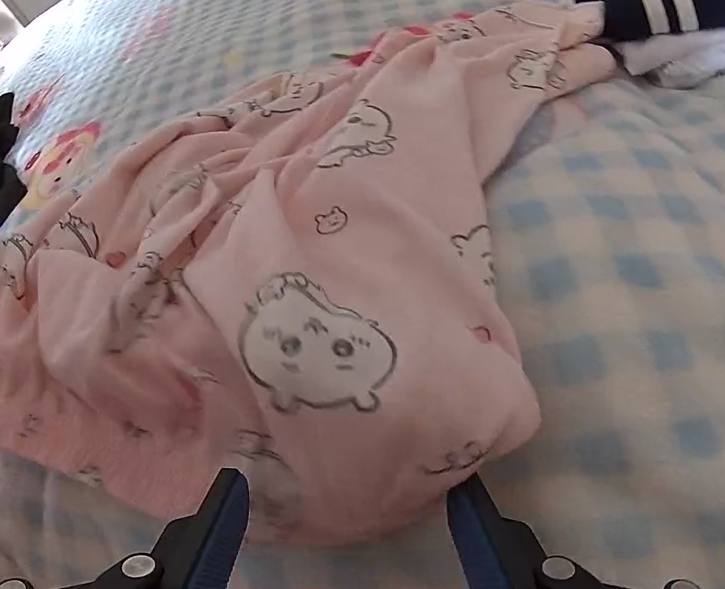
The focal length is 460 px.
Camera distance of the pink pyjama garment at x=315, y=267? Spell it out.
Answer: Thirteen centimetres.
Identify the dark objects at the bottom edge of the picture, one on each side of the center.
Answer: gripper fingers
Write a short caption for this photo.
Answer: Gripper over pink cartoon-print clothing on a checked bed
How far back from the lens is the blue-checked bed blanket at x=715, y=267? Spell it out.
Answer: Twelve centimetres.
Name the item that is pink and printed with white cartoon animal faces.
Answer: a pink garment, likely pajamas
